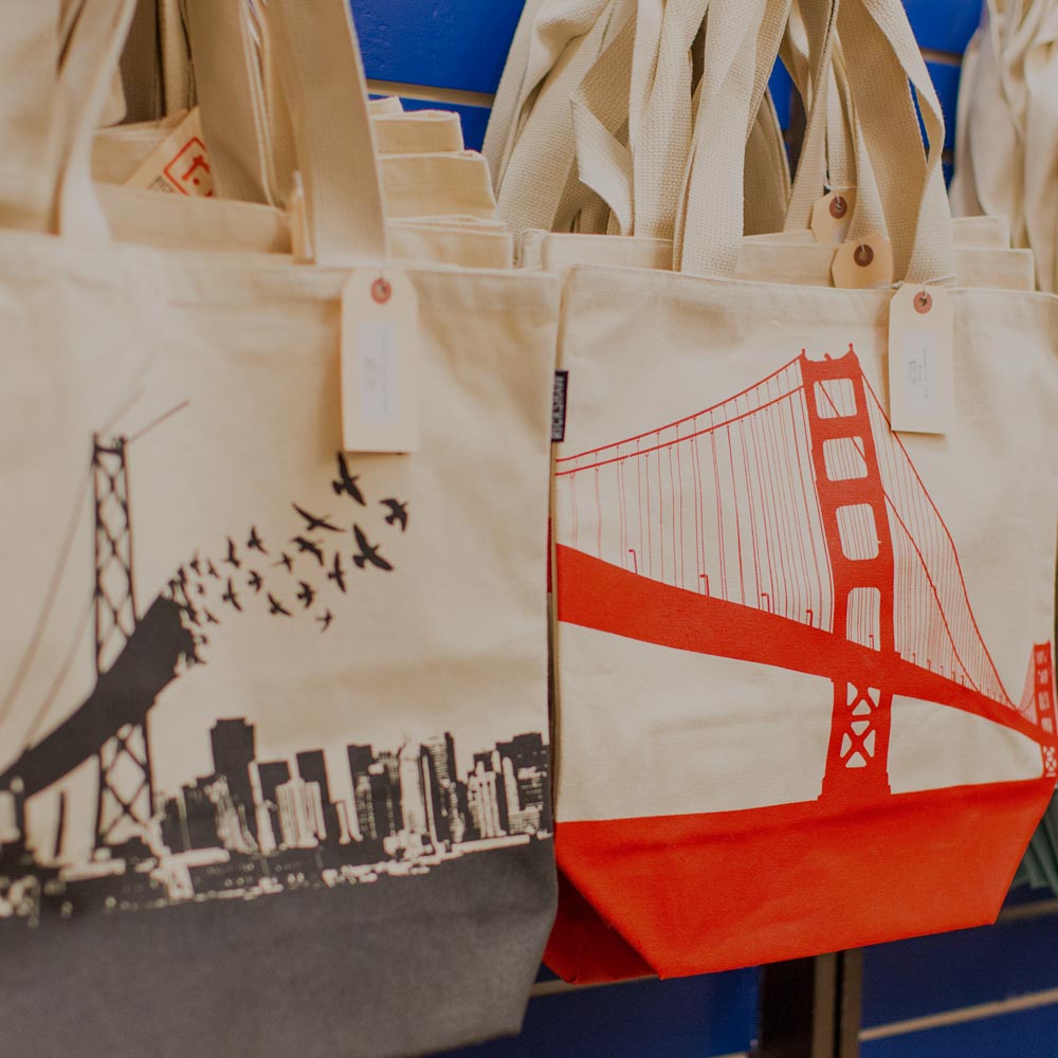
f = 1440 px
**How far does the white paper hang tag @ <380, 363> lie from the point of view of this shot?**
~27.4 inches.

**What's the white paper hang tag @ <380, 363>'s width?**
~1.5 inches.

